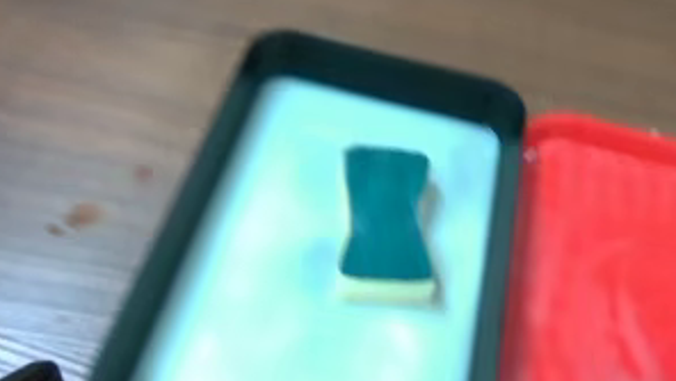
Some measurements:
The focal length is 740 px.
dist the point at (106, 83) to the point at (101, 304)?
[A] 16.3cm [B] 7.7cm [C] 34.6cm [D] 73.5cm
A
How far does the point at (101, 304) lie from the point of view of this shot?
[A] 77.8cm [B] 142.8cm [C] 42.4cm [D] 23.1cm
C
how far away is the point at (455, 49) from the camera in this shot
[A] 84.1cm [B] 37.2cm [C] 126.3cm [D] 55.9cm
D
